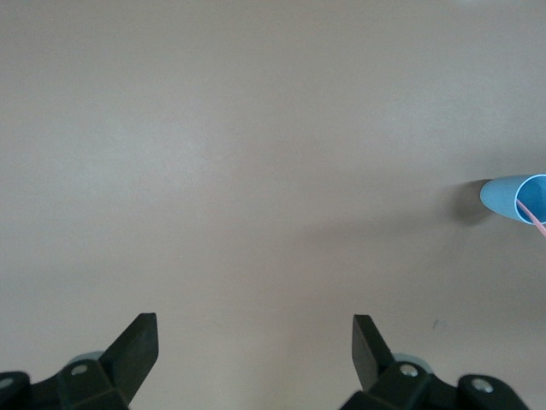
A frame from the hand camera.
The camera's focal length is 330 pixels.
Input: Estimate how far point <133, 214> lies from point <269, 201> in the physical scene. In meters, please. Just the number.
Output: 0.244
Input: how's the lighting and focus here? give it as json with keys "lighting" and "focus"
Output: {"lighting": "soft and somewhat dim, with faint reflections on the surface", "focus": "fairly clear, slightly soft"}
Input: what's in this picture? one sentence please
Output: a blue cup with a pink stick or straw in it lies on a plain greyish-beige surface, with two black gripper fingers poking in from the bottom.
Input: Along the viewing direction, how far away is point <65, 199>, in meters? Just the number.
Output: 0.586
Input: Checking: how far is the cup seen at <512, 198> from point <310, 315>, in meters? Just the number.
Output: 0.387
Input: Estimate the extra distance from the camera to point <133, 214> compared with the cup seen at <512, 198>. In meters, please. Just the number.
Output: 0.089
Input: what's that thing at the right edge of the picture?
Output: a light blue cup
